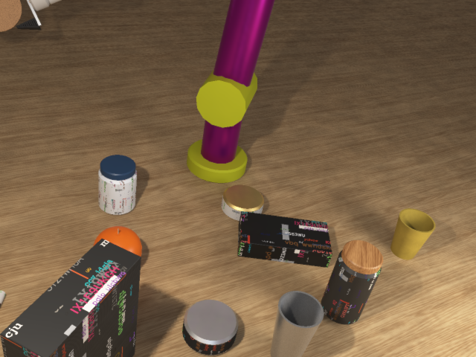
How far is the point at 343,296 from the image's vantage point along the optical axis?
838 mm

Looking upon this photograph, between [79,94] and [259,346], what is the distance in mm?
846

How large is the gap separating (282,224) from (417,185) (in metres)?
0.435

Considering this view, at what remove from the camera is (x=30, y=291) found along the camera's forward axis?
83.4cm

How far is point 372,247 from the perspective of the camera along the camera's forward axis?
2.747 ft

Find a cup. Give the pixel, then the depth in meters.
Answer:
(408, 236), 0.996 meters

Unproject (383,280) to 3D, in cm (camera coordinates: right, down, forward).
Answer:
(27.4, 19.1, 98.1)

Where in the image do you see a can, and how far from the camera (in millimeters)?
[241,201], 1046 millimeters

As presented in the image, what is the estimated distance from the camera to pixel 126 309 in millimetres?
671

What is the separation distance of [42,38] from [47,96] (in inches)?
14.17

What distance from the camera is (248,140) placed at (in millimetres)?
1298

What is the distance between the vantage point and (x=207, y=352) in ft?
2.564

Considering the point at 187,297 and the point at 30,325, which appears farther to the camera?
the point at 187,297

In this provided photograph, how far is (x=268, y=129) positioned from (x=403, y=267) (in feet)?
1.701

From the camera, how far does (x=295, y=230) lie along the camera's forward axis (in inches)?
39.27

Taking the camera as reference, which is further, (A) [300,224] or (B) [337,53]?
(B) [337,53]

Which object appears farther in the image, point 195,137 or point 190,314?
point 195,137

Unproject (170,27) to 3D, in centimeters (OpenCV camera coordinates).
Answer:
(-23.4, -52.3, 180.8)

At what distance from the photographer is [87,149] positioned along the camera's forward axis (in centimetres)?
116.2
